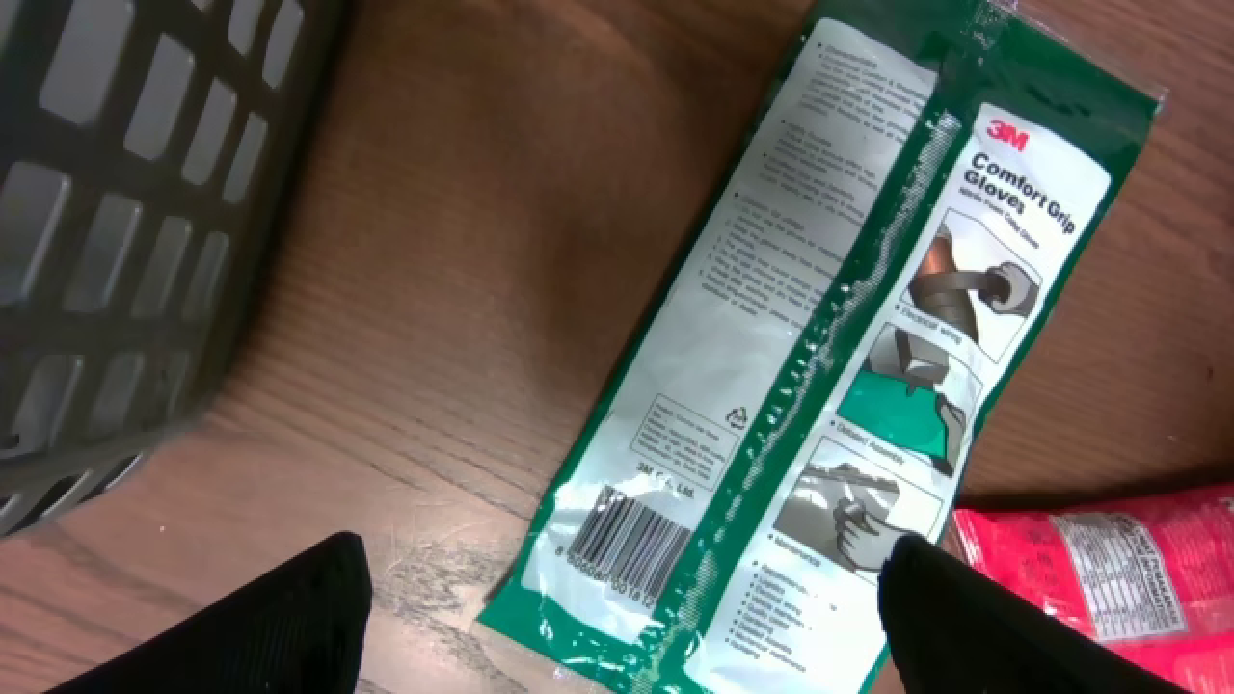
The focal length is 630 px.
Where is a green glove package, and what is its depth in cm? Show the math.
Pixel: (939, 147)
Edges: (674, 277), (970, 439)
Apparent size = √((970 − 674)² + (439 − 277)²) = 337 px
Physical size ≈ 12.4 cm
Distance = focal length × physical size / apparent size = 630 × 12.4 / 337 = 23.2 cm
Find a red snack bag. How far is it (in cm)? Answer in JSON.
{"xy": [1121, 565], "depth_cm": 22.5}
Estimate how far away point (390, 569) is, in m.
0.233
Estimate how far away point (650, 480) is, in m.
0.228
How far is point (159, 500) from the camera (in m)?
0.229
